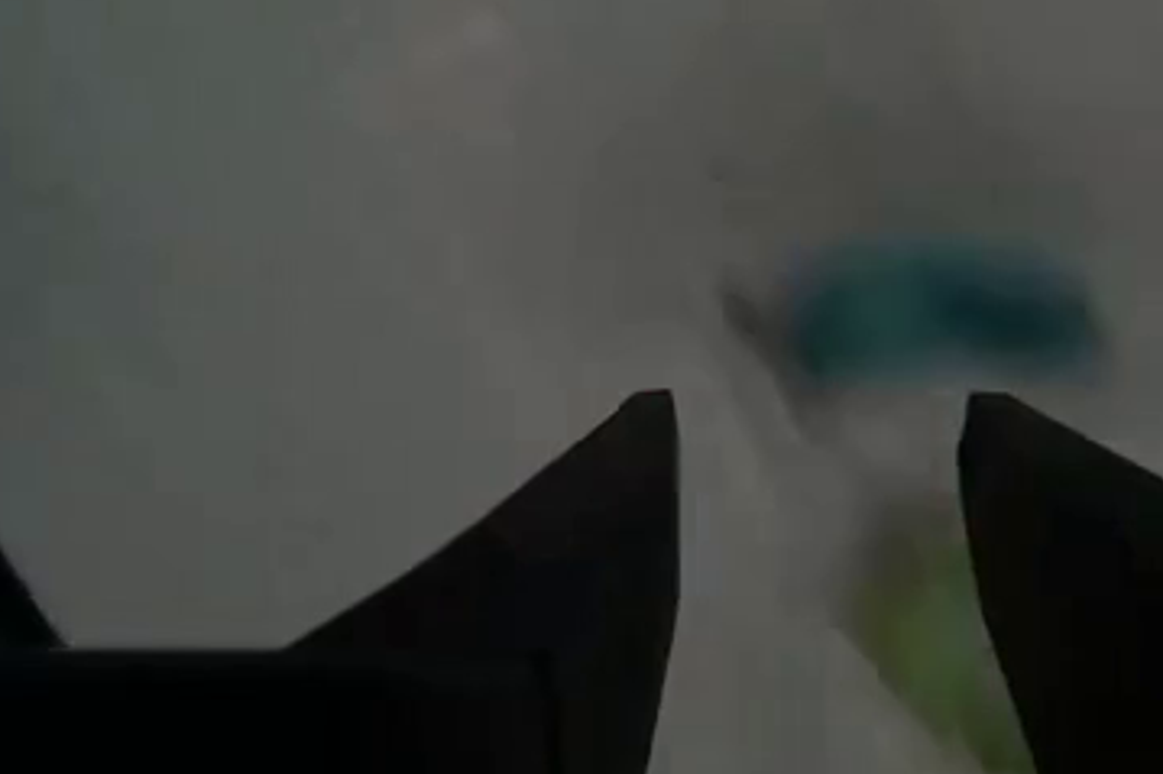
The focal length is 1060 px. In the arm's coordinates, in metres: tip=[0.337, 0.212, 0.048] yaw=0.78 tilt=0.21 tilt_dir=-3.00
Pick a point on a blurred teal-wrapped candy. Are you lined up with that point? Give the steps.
Blurred teal-wrapped candy: at (934, 312)
Spot straight below the gripper: (860, 298)
Gap right in the picture ~ 0.011 m
Gap up in the picture ~ -0.002 m
Picture right, in the arm's axes = (cos(yaw), sin(yaw)) = (cos(0.78), sin(0.78)) = (0.711, 0.703)
Picture up, in the arm's axes = (-sin(yaw), cos(yaw)) = (-0.703, 0.711)
Move = gap right * picture right + gap up * picture up = 0.011 * (0.711, 0.703) + (-0.002) * (-0.703, 0.711) = (0.009, 0.006) m
Target = tip + move = (0.337, 0.212) + (0.009, 0.006) = (0.346, 0.218) m
Distance to move = sqrt(0.009**2 + 0.006**2) = 0.011 m
Lined up (within 0.02 m)? 0.011 < 0.02, so yes
